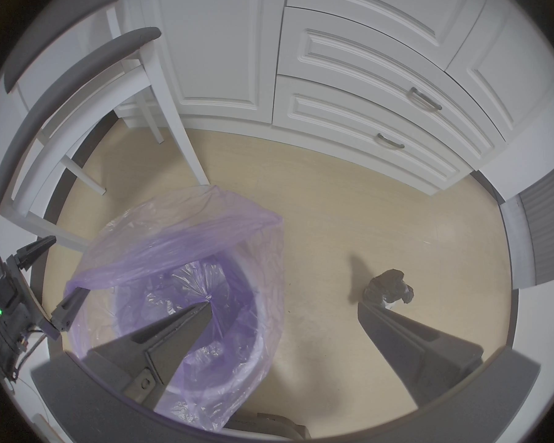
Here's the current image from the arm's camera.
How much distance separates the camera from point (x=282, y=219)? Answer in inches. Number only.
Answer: 18.6
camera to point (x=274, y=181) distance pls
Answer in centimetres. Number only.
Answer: 51.9
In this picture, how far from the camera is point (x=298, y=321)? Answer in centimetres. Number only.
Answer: 37.2
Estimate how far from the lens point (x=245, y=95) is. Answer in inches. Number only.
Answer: 16.3
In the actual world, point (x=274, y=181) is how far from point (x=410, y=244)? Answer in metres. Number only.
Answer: 0.552
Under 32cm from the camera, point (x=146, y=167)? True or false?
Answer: false
